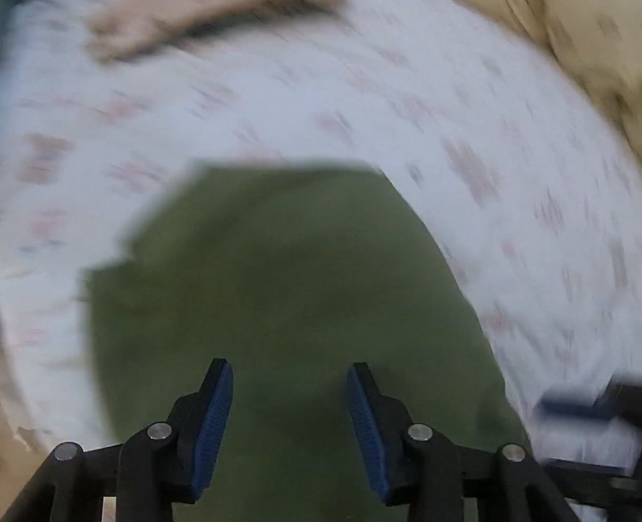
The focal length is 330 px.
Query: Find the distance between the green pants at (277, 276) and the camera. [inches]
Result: 7.2
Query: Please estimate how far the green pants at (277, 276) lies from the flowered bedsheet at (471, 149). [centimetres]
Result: 26.1
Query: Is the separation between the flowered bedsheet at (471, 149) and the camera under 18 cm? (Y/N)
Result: N.
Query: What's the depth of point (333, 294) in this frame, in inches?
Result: 6.9
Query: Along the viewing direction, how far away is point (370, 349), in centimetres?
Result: 15.9
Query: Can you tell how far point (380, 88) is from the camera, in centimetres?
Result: 32.3
